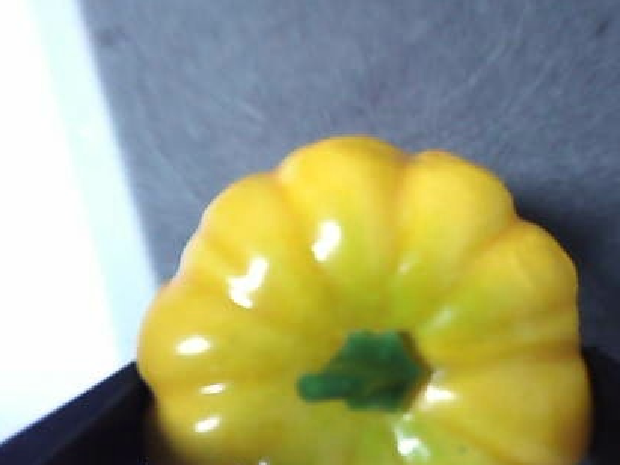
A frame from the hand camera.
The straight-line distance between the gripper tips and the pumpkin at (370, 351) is 0.027 m.
